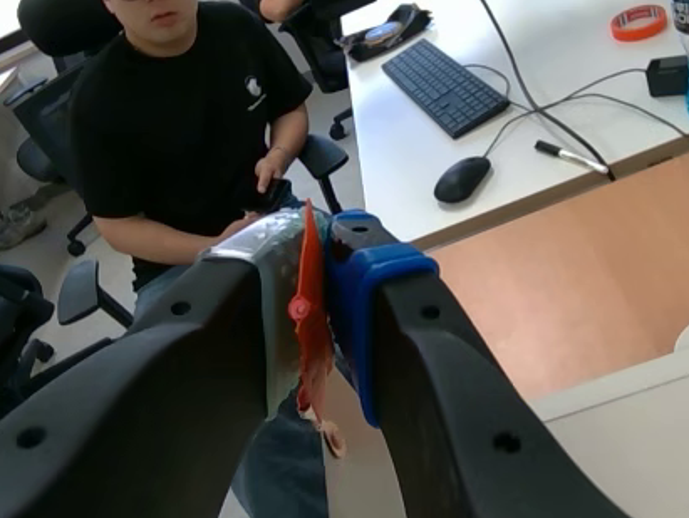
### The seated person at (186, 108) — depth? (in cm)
124.7

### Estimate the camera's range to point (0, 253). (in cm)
343.8

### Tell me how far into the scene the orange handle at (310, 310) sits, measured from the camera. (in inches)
4.6

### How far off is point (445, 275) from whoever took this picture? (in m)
0.872

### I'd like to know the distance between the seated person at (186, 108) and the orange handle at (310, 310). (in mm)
1202

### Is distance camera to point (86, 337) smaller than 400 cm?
yes

